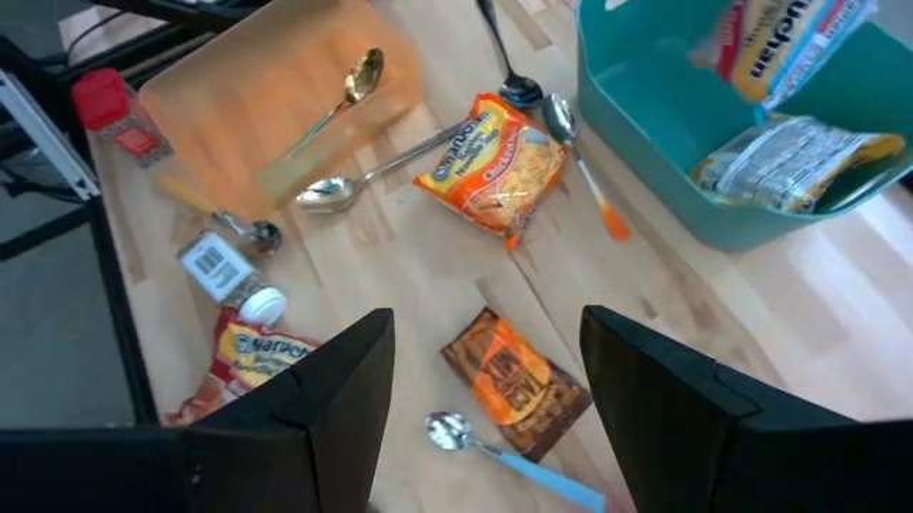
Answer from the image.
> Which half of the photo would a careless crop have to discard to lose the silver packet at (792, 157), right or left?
right
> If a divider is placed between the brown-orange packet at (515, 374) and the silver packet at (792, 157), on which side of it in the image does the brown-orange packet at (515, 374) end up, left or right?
left
